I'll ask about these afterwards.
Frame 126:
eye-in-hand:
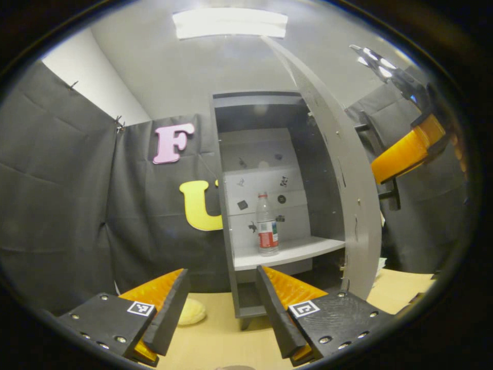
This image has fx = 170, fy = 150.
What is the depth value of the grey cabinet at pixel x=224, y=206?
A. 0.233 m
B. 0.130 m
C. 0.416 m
C. 0.416 m
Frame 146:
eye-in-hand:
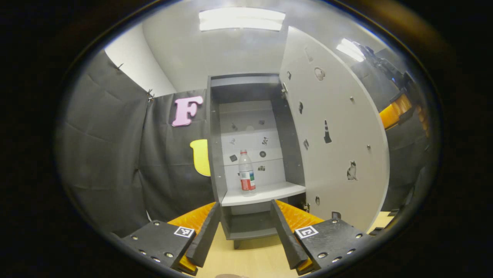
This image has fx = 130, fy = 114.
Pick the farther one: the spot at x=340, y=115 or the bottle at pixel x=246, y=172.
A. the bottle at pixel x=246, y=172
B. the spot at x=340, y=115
A. the bottle at pixel x=246, y=172
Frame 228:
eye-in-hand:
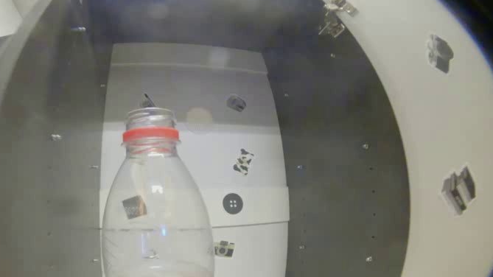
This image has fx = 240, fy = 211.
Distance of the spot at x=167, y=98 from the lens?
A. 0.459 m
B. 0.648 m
A. 0.459 m
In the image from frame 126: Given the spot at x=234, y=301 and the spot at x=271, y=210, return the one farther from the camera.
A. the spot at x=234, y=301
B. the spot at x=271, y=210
B. the spot at x=271, y=210
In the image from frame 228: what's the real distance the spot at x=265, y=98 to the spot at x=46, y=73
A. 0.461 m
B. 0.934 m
A. 0.461 m
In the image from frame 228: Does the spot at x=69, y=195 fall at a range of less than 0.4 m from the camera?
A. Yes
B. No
A. Yes
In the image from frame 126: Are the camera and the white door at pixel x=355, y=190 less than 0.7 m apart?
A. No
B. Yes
B. Yes
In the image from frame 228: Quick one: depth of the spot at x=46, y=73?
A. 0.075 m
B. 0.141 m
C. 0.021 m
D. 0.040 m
B. 0.141 m
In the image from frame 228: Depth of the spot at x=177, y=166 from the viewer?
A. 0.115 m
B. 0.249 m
A. 0.115 m
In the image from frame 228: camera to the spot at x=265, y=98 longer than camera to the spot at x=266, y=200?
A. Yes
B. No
A. Yes
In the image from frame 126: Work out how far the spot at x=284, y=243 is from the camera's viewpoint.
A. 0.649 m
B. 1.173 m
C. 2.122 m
A. 0.649 m
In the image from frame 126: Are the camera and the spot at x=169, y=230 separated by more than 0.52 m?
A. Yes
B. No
A. Yes
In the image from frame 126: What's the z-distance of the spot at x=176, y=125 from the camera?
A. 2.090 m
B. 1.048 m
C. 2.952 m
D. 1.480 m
B. 1.048 m
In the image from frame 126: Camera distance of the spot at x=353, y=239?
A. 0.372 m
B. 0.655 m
A. 0.372 m
